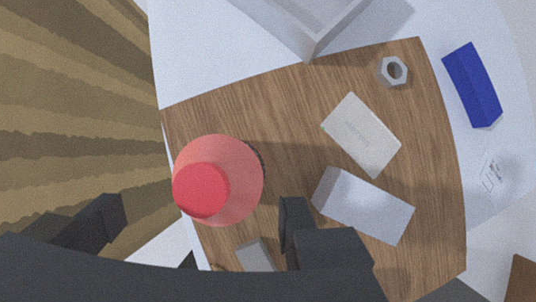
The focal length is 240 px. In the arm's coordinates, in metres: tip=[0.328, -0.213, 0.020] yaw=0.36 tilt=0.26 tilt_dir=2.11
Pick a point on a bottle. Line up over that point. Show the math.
Bottle: pixel (212, 183)
Going straight down, the gripper lands at: (199, 209)
Error right in the picture ≈ 0.008 m
Error up in the picture ≈ 0.014 m
Picture right, in the arm's axes = (cos(yaw), sin(yaw)) = (cos(0.36), sin(0.36)) = (0.936, 0.352)
Picture up, in the arm's axes = (-sin(yaw), cos(yaw)) = (-0.352, 0.936)
Move = error right * picture right + error up * picture up = 0.008 * (0.936, 0.352) + 0.014 * (-0.352, 0.936) = (0.003, 0.016) m
New position = tip + move = (0.328, -0.213) + (0.003, 0.016) = (0.331, -0.197) m
Distance to move = sqrt(0.003^2 + 0.016^2) = 0.016 m
Lined up to begin with (within 0.02 m)? 0.016 < 0.02, so yes
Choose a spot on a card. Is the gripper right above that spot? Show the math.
Card: pixel (361, 135)
Going straight down, the gripper lands at: (199, 209)
Error right in the picture ≈ 0.137 m
Error up in the picture ≈ 0.046 m
Picture right, in the arm's axes = (cos(yaw), sin(yaw)) = (cos(0.36), sin(0.36)) = (0.936, 0.352)
Picture up, in the arm's axes = (-sin(yaw), cos(yaw)) = (-0.352, 0.936)
Move = error right * picture right + error up * picture up = 0.137 * (0.936, 0.352) + 0.046 * (-0.352, 0.936) = (0.112, 0.091) m
New position = tip + move = (0.328, -0.213) + (0.112, 0.091) = (0.440, -0.122) m
Distance to move = sqrt(0.112^2 + 0.091^2) = 0.144 m
Lined up (within 0.02 m)? 0.144 >= 0.02, so no
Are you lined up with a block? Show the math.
Block: pixel (255, 256)
Going straight down, the gripper lands at: (199, 209)
Error right in the picture ≈ 0.022 m
Error up in the picture ≈ -0.079 m
Picture right, in the arm's axes = (cos(yaw), sin(yaw)) = (cos(0.36), sin(0.36)) = (0.936, 0.352)
Picture up, in the arm's axes = (-sin(yaw), cos(yaw)) = (-0.352, 0.936)
Move = error right * picture right + error up * picture up = 0.022 * (0.936, 0.352) + (-0.079) * (-0.352, 0.936) = (0.048, -0.066) m
New position = tip + move = (0.328, -0.213) + (0.048, -0.066) = (0.376, -0.279) m
Distance to move = sqrt(0.048^2 + (-0.066)^2) = 0.082 m
Lined up (within 0.02 m)? 0.082 >= 0.02, so no
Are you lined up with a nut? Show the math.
Nut: pixel (397, 69)
Going straight down, the gripper lands at: (199, 209)
Error right in the picture ≈ 0.186 m
Error up in the picture ≈ 0.122 m
Picture right, in the arm's axes = (cos(yaw), sin(yaw)) = (cos(0.36), sin(0.36)) = (0.936, 0.352)
Picture up, in the arm's axes = (-sin(yaw), cos(yaw)) = (-0.352, 0.936)
Move = error right * picture right + error up * picture up = 0.186 * (0.936, 0.352) + 0.122 * (-0.352, 0.936) = (0.131, 0.180) m
New position = tip + move = (0.328, -0.213) + (0.131, 0.180) = (0.459, -0.033) m
Distance to move = sqrt(0.131^2 + 0.180^2) = 0.223 m
Lined up (within 0.02 m)? 0.223 >= 0.02, so no
